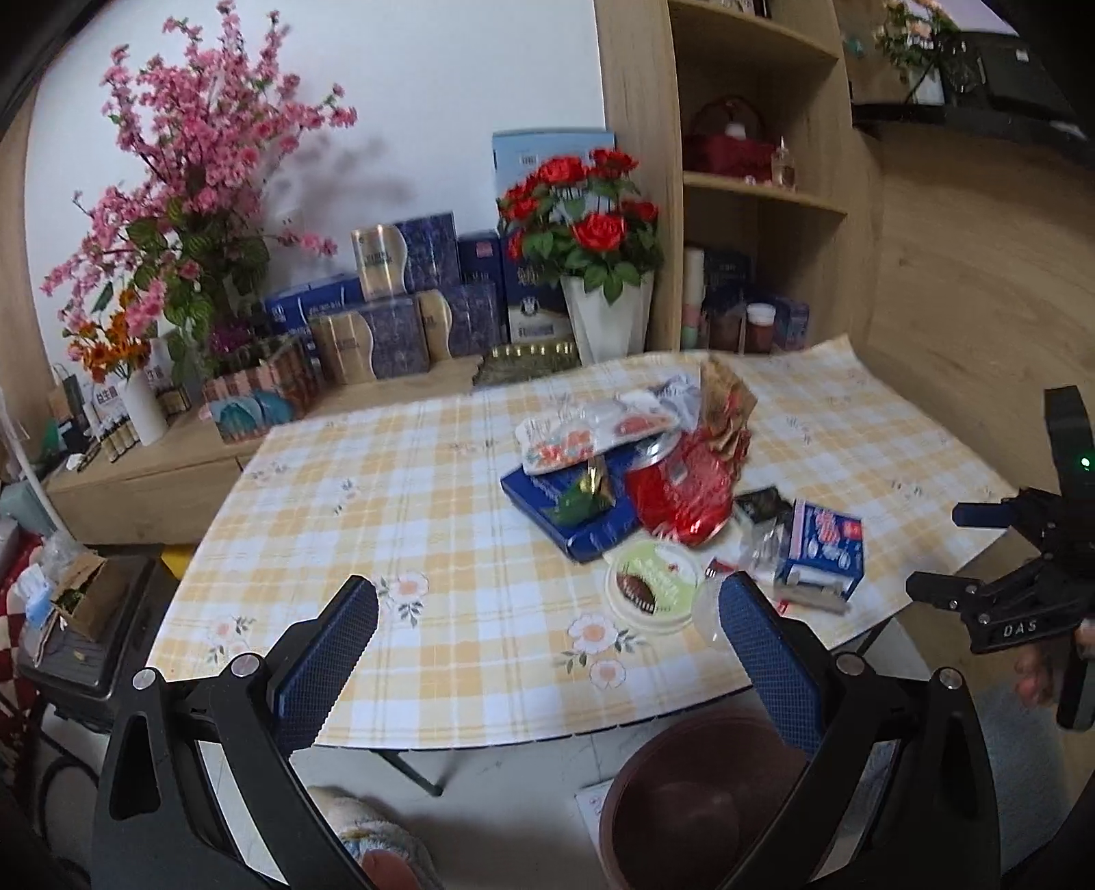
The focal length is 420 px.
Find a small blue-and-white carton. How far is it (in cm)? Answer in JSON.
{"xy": [821, 548], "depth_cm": 31.1}
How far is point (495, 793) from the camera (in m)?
0.555
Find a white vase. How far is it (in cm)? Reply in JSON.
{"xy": [609, 322], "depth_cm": 71.5}
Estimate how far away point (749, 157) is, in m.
0.679
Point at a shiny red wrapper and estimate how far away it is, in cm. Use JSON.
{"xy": [677, 493], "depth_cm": 36.9}
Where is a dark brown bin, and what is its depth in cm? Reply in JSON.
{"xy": [691, 802], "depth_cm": 43.7}
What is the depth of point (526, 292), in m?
0.901
